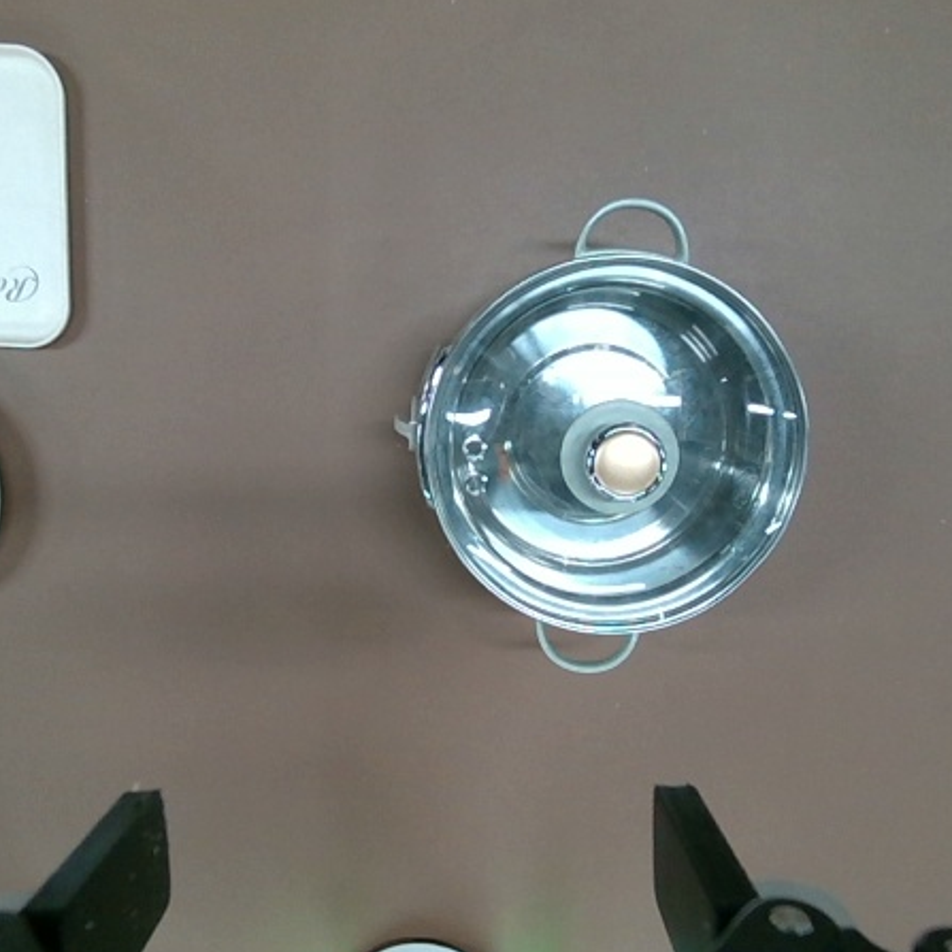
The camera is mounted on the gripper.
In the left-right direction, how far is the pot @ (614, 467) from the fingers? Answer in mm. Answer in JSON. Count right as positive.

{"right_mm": 99}

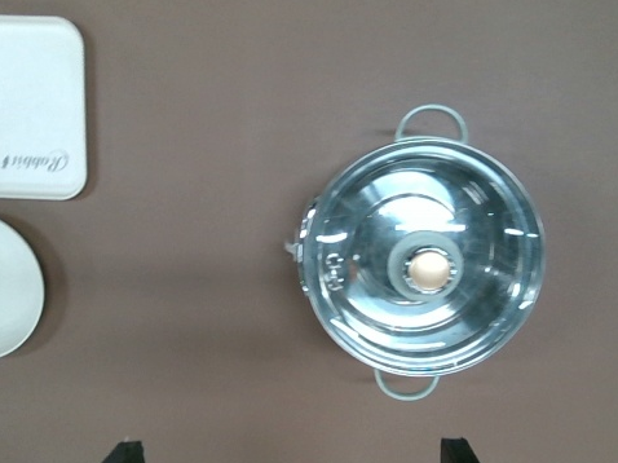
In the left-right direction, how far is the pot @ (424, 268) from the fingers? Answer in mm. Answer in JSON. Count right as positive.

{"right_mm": 103}

